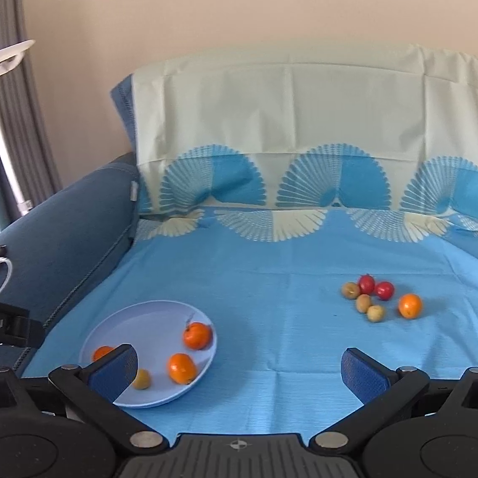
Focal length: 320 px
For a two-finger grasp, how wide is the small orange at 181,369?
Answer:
40 mm
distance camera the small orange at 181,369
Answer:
370 mm
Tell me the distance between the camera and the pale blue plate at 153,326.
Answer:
466 mm
